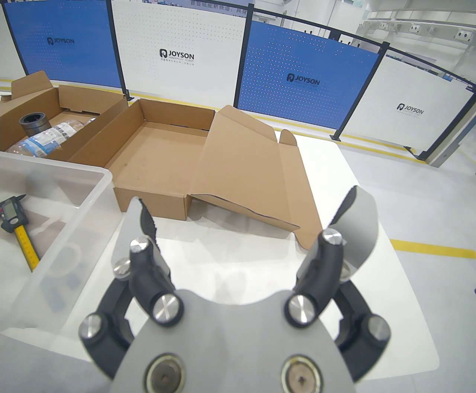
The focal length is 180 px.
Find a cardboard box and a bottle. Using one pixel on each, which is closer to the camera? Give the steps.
Cardboard box: at (161, 155), depth ≈ 42.8 cm
Bottle: at (52, 139), depth ≈ 32.1 cm
Depths: 32.1 < 42.8
Closer: bottle
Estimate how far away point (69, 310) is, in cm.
20.2
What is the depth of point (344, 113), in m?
2.322
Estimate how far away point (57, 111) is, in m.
0.472
